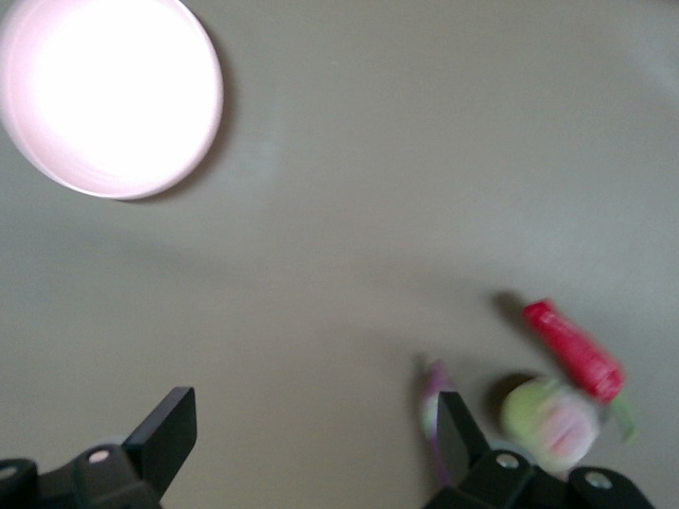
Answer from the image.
Is it false that the pink plate at (111,94) sits left of the photo's centre?

no

Gripper's trailing side when heading for the red chili at (597,371), camera view: right or left?

left

